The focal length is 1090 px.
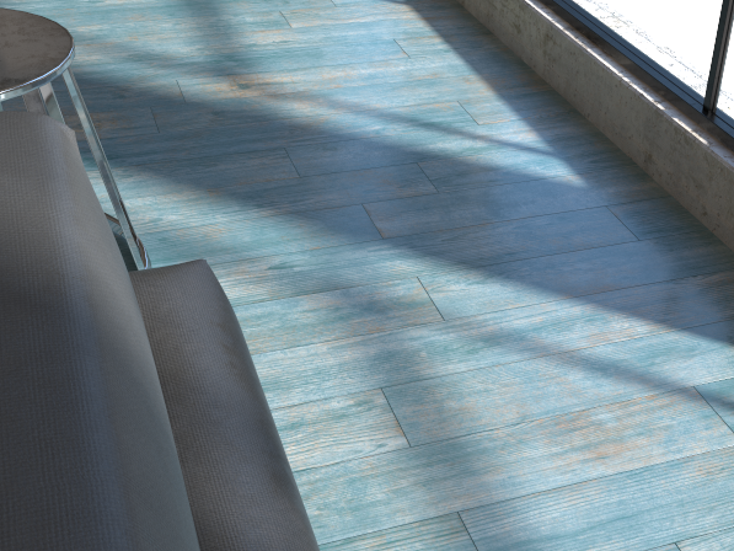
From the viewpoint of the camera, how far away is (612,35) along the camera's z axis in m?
2.79

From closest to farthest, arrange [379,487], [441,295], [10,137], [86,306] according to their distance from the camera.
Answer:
[86,306] → [10,137] → [379,487] → [441,295]

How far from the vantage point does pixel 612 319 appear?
6.78ft

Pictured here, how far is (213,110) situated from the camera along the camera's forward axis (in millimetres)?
2860

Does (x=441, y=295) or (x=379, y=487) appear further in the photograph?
(x=441, y=295)

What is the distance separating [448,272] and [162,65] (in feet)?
4.24

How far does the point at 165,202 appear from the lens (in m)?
2.44

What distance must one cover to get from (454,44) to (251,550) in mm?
2442

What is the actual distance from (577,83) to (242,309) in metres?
1.25

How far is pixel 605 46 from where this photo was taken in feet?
9.14

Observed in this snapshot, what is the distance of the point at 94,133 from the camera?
6.87ft

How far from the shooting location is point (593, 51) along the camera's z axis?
2.80 m

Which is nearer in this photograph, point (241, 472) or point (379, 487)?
point (241, 472)

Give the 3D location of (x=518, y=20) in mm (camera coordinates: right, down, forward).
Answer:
(443, -747, 3176)

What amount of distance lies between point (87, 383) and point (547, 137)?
2.09 m

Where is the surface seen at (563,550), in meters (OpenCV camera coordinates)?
(0.29, 0.40, 1.57)

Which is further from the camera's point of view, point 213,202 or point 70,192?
point 213,202

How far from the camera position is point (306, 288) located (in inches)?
84.9

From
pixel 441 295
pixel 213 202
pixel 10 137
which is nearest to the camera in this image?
pixel 10 137

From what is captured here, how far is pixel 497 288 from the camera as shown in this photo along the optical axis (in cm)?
216

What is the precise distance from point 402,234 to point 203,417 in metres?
1.16

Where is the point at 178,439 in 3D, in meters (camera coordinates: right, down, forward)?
(-0.20, 0.18, 1.21)

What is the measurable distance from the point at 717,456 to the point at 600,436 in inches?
7.6
